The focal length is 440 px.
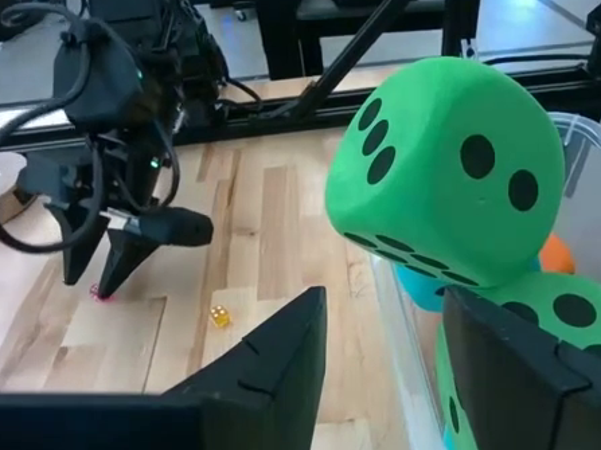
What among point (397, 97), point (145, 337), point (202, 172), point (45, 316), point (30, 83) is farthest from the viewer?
point (30, 83)

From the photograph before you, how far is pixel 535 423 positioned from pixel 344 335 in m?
0.319

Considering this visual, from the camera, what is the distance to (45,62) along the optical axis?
3553 millimetres

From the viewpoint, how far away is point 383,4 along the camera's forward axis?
1.740 feet

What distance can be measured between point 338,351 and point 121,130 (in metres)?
0.261

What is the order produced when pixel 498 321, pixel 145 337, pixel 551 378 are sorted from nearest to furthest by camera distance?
pixel 551 378 → pixel 498 321 → pixel 145 337

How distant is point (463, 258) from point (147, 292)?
35.5 cm

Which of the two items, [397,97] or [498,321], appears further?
[397,97]

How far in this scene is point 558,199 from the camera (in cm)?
17.3

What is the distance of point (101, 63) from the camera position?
13.37 inches

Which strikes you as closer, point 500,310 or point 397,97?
point 500,310

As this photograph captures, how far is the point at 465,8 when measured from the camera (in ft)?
1.729

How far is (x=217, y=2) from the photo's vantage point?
0.882 metres

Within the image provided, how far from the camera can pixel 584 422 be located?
0.050 metres

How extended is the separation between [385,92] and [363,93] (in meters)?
0.481

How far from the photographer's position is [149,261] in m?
0.477

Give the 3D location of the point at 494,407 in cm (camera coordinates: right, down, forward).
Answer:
(3.5, 3.3, 7.5)

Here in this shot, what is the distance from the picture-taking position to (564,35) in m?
2.780

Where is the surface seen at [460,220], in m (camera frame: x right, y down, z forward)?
(0.060, -0.002, 0.157)

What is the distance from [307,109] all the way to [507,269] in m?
0.486

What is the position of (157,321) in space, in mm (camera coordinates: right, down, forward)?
(-129, 89, 415)

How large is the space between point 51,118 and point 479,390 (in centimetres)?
80.8

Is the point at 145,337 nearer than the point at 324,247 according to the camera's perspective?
Yes
